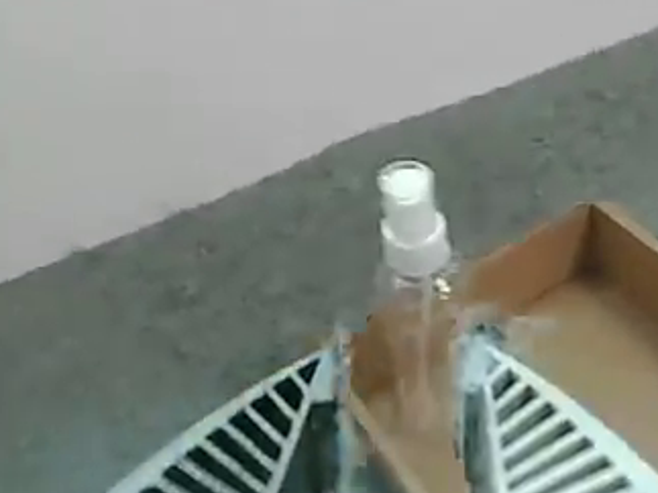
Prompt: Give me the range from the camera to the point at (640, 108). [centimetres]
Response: Approximately 52.3 centimetres

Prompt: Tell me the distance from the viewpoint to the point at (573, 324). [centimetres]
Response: Approximately 42.6 centimetres

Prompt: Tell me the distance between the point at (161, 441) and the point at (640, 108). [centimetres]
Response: Approximately 32.1 centimetres

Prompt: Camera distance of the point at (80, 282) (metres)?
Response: Approximately 0.519 metres

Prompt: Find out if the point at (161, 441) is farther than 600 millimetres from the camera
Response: No

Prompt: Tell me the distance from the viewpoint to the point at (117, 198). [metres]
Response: Approximately 0.524 metres

